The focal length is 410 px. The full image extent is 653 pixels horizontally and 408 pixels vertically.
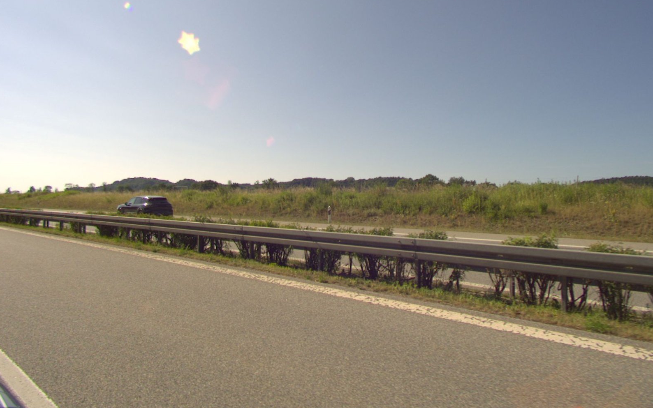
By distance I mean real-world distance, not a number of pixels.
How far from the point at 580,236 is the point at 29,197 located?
3419 inches

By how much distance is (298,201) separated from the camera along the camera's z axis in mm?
31248

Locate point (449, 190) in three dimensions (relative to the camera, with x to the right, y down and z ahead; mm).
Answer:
(7932, -896, 26535)

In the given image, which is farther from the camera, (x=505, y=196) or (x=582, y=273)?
(x=505, y=196)

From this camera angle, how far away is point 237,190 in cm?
4297

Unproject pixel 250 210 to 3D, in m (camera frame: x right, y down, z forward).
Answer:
(-6.51, 0.50, 35.14)

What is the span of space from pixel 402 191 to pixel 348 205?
12.9 feet

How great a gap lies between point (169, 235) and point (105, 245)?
233 cm

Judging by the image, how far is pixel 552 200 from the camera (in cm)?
2302

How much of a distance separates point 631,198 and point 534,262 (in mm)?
20843

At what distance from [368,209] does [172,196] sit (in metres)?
28.5

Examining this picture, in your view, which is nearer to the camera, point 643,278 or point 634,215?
point 643,278

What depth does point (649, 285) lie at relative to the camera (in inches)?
181

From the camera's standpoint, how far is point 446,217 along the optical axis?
24040mm

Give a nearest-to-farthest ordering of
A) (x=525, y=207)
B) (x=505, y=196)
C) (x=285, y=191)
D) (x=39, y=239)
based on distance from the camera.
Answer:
(x=39, y=239), (x=525, y=207), (x=505, y=196), (x=285, y=191)

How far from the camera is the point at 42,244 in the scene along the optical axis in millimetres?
12079

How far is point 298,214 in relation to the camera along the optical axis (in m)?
31.2

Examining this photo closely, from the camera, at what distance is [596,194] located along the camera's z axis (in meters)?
22.3

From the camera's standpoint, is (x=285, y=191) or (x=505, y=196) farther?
(x=285, y=191)

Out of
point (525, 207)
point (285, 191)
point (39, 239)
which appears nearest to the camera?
point (39, 239)

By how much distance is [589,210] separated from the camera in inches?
811

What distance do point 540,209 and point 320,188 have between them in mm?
16523

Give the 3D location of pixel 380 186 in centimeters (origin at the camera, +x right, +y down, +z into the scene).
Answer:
(402, -128, 3069)
